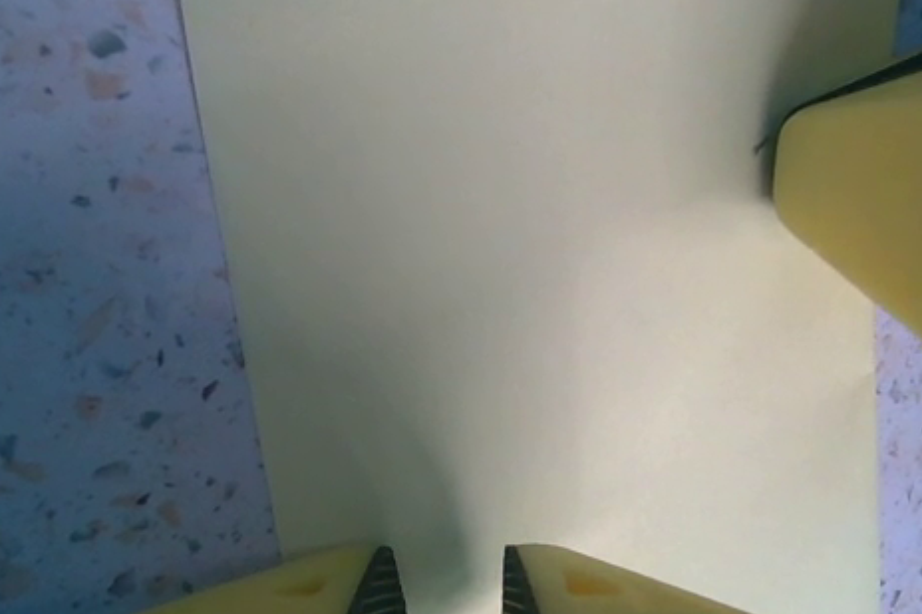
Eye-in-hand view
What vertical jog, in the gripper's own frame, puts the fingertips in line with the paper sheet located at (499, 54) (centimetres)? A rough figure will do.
up: 6 centimetres
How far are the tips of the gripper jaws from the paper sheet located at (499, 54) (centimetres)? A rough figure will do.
6 centimetres
